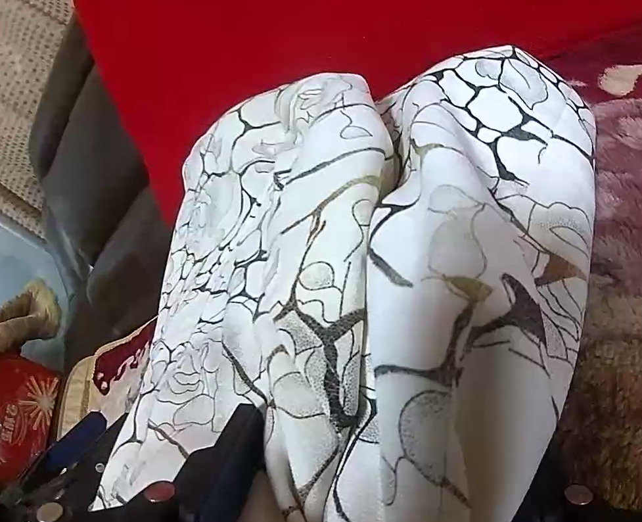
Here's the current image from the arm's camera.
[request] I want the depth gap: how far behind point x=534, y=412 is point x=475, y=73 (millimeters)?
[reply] 55
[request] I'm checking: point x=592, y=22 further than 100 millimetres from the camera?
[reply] yes
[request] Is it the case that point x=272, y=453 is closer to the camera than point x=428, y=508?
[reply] no
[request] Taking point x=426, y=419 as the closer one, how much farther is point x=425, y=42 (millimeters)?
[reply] 241
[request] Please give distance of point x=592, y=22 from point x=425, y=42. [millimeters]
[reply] 143
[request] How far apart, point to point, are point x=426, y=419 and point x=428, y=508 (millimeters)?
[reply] 16
